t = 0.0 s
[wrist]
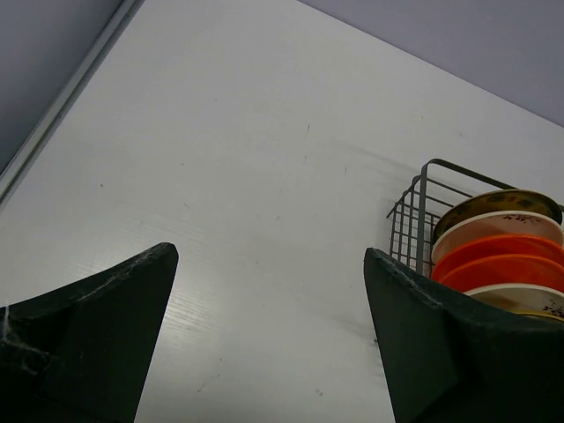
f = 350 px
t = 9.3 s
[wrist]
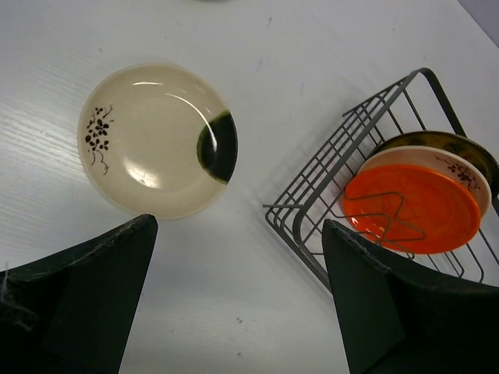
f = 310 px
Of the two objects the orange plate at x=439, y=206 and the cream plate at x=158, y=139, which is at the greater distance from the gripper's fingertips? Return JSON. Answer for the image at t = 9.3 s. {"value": "orange plate"}
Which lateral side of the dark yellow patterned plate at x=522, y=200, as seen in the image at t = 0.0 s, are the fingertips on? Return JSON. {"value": "left"}
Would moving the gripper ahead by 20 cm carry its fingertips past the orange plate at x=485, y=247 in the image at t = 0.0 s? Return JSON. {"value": true}
